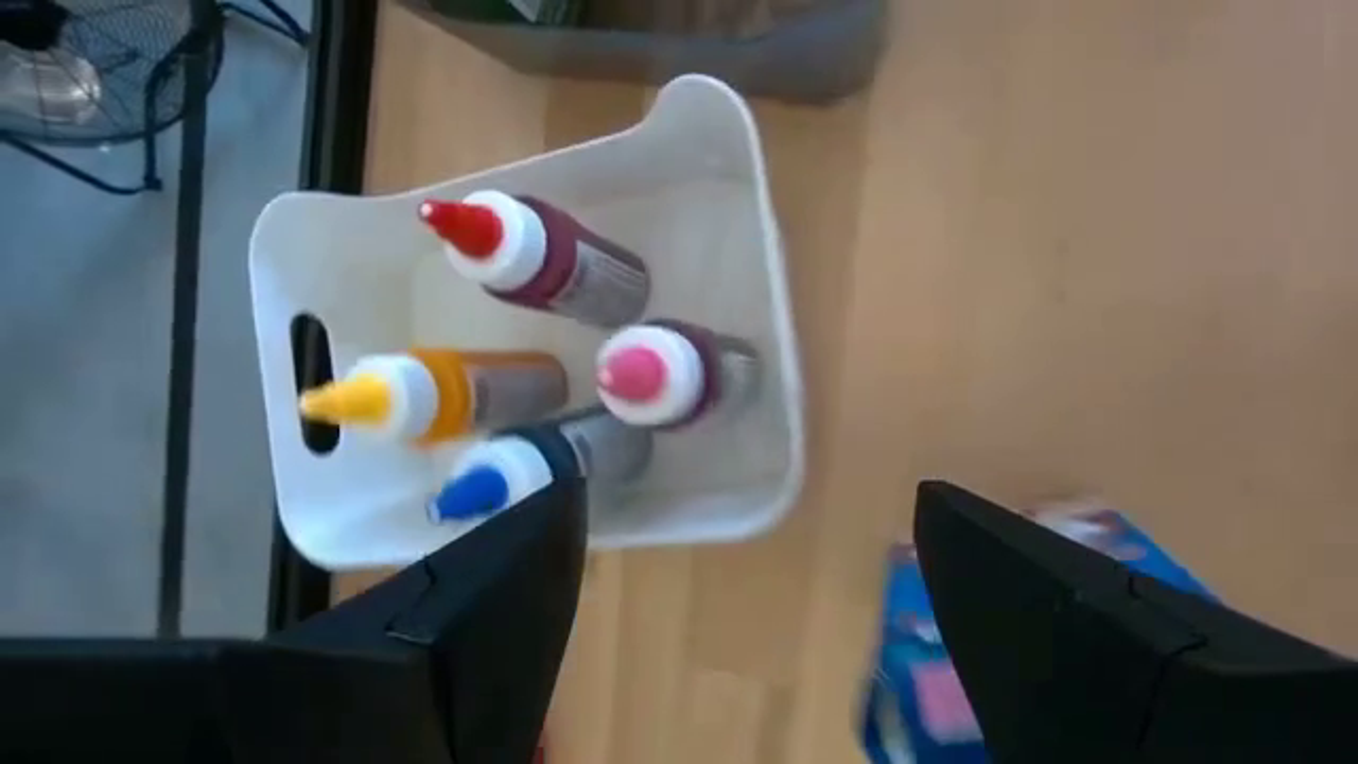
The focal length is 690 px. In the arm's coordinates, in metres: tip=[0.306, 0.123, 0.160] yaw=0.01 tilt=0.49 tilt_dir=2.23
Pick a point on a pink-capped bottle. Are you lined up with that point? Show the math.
Pink-capped bottle: pixel (675, 370)
Where the gripper would land: (845, 452)
Offset right in the image ≈ -0.036 m
Offset up in the image ≈ 0.027 m
Image right, in the arm's axes = (cos(yaw), sin(yaw)) = (cos(0.01), sin(0.01)) = (1.000, 0.010)
Image up, in the arm's axes = (-sin(yaw), cos(yaw)) = (-0.010, 1.000)
Move = offset right · image right + offset up · image up = -0.036 · (1.000, 0.010) + 0.027 · (-0.010, 1.000) = (-0.036, 0.027) m
Target = tip + move = (0.306, 0.123) + (-0.036, 0.027) = (0.270, 0.150) m
Length of the move = √((-0.036)² + 0.027²) = 0.045 m
Lined up (within 0.02 m)? 0.045 ≥ 0.02, so no
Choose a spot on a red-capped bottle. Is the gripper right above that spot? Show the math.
Red-capped bottle: pixel (540, 262)
Where the gripper would land: (845, 452)
Offset right in the image ≈ -0.082 m
Offset up in the image ≈ 0.062 m
Image right, in the arm's axes = (cos(yaw), sin(yaw)) = (cos(0.01), sin(0.01)) = (1.000, 0.010)
Image up, in the arm's axes = (-sin(yaw), cos(yaw)) = (-0.010, 1.000)
Move = offset right · image right + offset up · image up = -0.082 · (1.000, 0.010) + 0.062 · (-0.010, 1.000) = (-0.083, 0.061) m
Target = tip + move = (0.306, 0.123) + (-0.083, 0.061) = (0.223, 0.184) m
Length of the move = √((-0.083)² + 0.061²) = 0.103 m
Lined up (within 0.02 m)? 0.103 ≥ 0.02, so no
